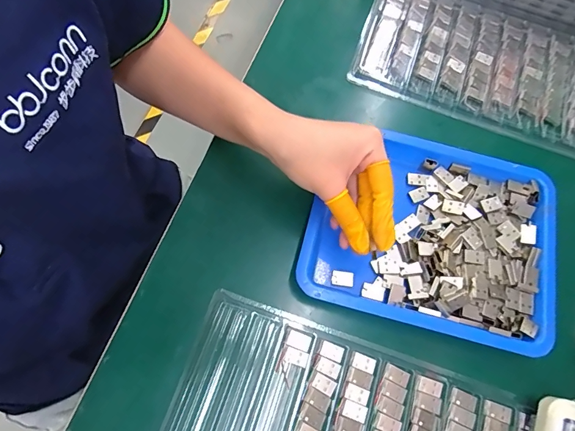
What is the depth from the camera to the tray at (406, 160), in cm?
34.3
